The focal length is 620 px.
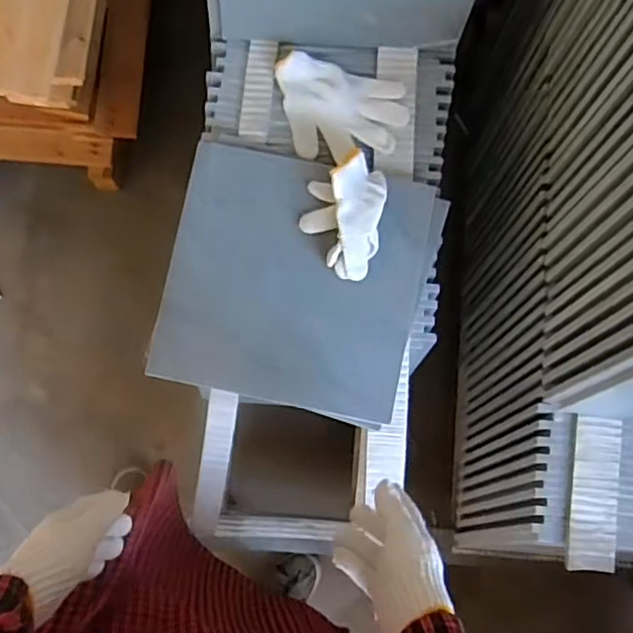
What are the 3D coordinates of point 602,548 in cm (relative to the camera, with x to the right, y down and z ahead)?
(34.0, 28.2, 75.3)

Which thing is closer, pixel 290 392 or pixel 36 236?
pixel 290 392

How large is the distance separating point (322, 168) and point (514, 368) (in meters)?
0.379

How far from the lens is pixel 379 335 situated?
0.774m

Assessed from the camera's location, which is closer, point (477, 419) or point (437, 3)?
point (437, 3)

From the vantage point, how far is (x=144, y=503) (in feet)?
2.213

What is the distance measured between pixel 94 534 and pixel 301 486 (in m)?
0.624

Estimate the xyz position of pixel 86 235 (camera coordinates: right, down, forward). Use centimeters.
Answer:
(-47.4, -16.2, 124.4)

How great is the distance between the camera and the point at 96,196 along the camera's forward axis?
1255 mm

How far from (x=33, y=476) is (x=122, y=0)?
0.916 meters

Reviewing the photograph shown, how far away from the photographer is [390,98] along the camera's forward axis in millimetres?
859

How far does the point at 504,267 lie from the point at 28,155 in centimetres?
89.8

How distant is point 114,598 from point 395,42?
75.4 centimetres

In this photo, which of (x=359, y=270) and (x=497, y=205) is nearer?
(x=359, y=270)

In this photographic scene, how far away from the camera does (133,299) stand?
1248 millimetres

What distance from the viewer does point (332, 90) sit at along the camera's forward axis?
837mm

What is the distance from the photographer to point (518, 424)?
0.851m

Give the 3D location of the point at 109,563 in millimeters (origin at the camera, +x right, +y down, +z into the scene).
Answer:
(-209, 250, 578)

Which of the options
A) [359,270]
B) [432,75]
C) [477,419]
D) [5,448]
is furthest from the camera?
[5,448]

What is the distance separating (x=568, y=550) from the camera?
75.5cm

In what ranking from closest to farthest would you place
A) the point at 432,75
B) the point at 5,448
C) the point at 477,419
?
the point at 432,75
the point at 477,419
the point at 5,448

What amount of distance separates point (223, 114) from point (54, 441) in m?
0.751

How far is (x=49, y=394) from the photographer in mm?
1200
